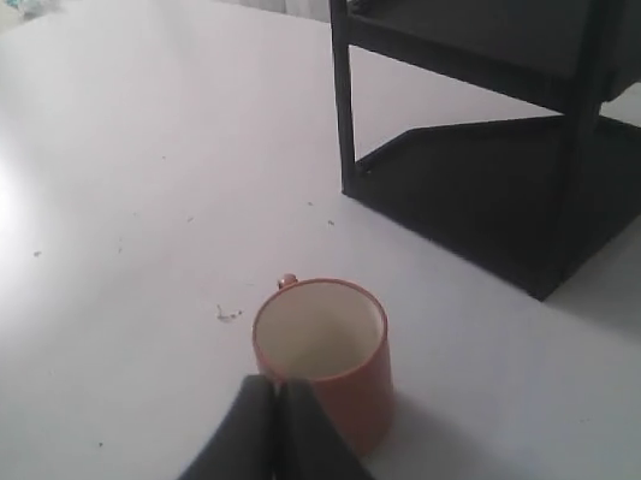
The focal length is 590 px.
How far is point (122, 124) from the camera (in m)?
0.822
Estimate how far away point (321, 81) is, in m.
0.825
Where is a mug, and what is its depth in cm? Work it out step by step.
Pixel: (320, 331)
Opposite edges: (273, 296), (393, 399)
Apparent span = √((393 - 273)² + (399 - 296)²) = 158 px
Real span ≈ 10.4 cm
Depth = focal length × real span / apparent span = 590 × 10.4 / 158 = 38.8 cm
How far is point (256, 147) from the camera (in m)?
0.718
